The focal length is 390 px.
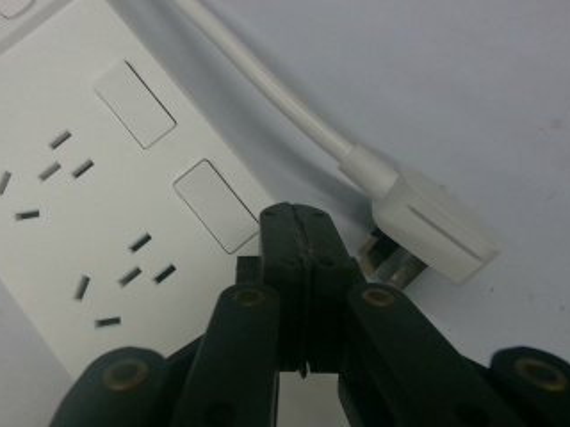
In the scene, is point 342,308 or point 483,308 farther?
point 483,308

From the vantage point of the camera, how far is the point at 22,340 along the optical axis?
13.8 centimetres

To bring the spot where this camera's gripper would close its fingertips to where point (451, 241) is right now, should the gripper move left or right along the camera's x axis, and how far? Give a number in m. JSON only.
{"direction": "right", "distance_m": 0.046}

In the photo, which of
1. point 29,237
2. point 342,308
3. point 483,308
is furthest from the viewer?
point 483,308

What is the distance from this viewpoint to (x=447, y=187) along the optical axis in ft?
0.50

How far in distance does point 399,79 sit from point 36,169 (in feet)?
0.45

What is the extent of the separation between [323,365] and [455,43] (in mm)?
139

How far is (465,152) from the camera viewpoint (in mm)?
153

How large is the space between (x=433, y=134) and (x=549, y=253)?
0.199 feet

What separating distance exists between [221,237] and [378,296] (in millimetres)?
61

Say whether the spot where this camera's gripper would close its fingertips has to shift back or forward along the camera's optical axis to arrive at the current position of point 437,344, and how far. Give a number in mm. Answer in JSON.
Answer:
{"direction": "back", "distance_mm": 52}

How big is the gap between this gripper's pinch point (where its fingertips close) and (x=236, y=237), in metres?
0.02

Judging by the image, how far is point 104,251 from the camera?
11.9 centimetres

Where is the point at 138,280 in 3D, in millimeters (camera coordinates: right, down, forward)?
(-46, 21, 119)

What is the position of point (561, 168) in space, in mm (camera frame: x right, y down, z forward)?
(104, -17, 152)

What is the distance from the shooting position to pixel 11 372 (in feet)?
0.45

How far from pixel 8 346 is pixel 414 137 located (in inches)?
6.84

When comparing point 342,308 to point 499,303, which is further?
point 499,303

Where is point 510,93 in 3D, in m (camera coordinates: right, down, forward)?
(0.087, -0.046, 0.155)

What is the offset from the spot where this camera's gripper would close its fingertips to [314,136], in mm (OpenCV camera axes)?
(9, -32, 15)

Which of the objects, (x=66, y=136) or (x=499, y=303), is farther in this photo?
(x=499, y=303)

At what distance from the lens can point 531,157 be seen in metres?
0.15

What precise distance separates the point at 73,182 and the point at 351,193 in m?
0.10

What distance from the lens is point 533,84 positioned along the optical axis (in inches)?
6.12

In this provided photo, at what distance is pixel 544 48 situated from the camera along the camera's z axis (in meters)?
0.16

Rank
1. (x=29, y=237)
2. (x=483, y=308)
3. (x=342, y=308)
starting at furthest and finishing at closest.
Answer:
(x=483, y=308)
(x=29, y=237)
(x=342, y=308)

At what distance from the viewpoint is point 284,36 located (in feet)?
0.51
